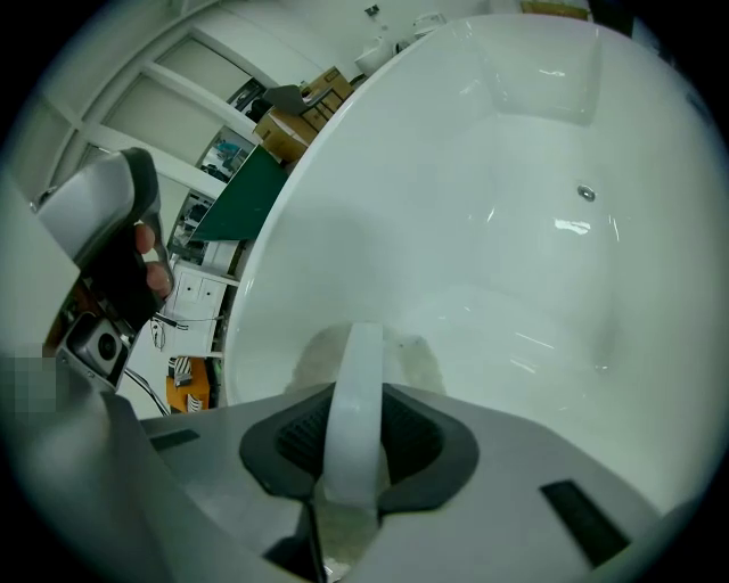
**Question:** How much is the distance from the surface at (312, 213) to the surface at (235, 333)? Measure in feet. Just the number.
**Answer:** 0.5

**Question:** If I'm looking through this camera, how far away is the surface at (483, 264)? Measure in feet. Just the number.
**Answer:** 1.3

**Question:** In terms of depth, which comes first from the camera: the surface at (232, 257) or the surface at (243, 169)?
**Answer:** surface at (243, 169)

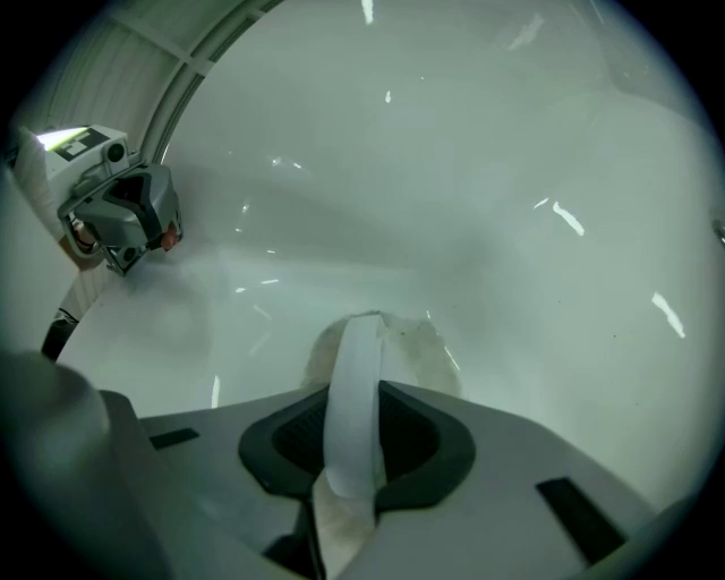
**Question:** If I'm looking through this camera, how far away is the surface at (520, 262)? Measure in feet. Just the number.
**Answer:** 0.6

